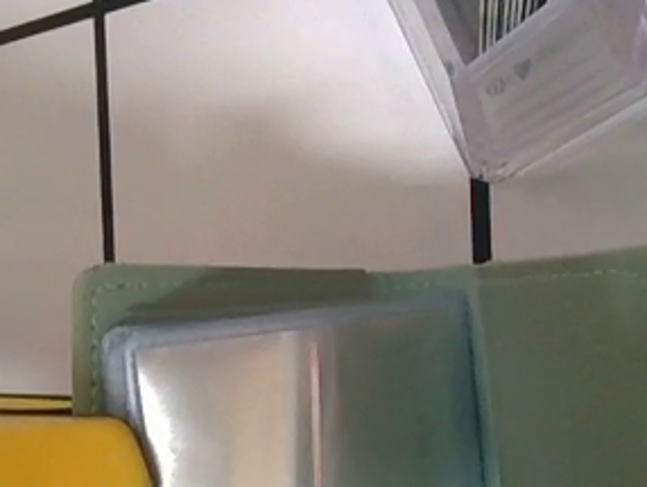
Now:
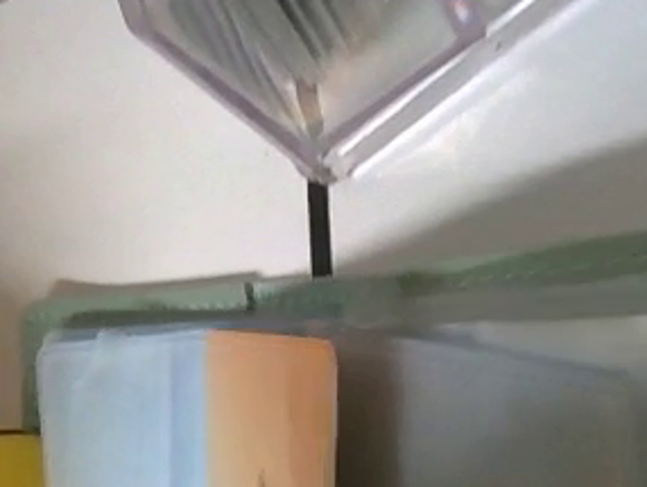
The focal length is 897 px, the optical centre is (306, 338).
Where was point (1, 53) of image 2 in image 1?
[142, 48]
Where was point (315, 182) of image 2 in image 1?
[478, 179]
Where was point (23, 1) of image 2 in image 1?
[171, 3]
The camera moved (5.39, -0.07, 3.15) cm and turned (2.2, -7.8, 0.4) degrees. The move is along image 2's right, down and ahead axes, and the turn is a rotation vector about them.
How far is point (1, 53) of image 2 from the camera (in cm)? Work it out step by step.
In image 1: (142, 48)
Lens distortion: small
Without the rotation = (142, 48) rotated by (-2.2, 7.8, -0.4) degrees = (265, 90)
Shift in x = 265 - 1 = 264 px
Pixels from centre = 265 - 306 = -41 px
Depth = (focal length * move right - pixels from centre * move ahead) / shift = (897 * 5.39 - (-41) * 3.15) / 264 = (4834.83 - (-129.15)) / 264 = 4963.98 / 264 = 18.8 cm
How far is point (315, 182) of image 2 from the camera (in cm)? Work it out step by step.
In image 1: (478, 179)
Lens distortion: small
Without the rotation = (478, 179) rotated by (-2.2, 7.8, -0.4) degrees = (606, 208)
Shift in x = 606 - 315 = 291 px
Pixels from centre = 606 - 306 = 300 px
Depth = (focal length * move right - pixels from centre * move ahead) / shift = (897 * 5.39 - 300 * 3.15) / 291 = (4834.83 - 945) / 291 = 3889.83 / 291 = 13.4 cm
